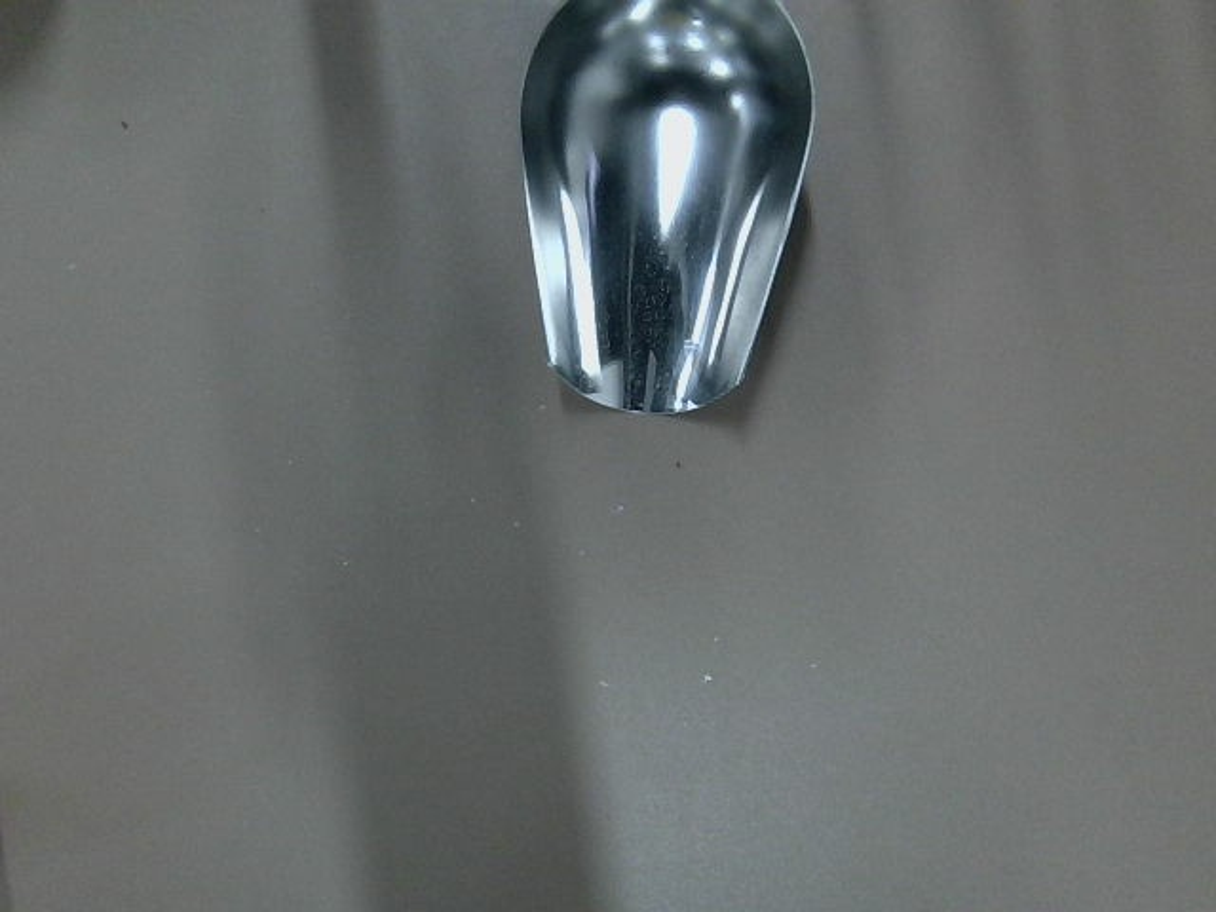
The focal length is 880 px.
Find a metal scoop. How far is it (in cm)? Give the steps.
Location: (669, 109)
Edge pixels: (529, 207), (795, 207)
Apparent size = 795 - 529 = 266 px
Actual size ≈ 9.2 cm
Distance = focal length * actual size / apparent size = 880 * 9.2 / 266 = 30.4 cm
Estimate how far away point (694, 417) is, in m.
0.323
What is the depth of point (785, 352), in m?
0.320
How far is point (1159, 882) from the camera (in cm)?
30.8
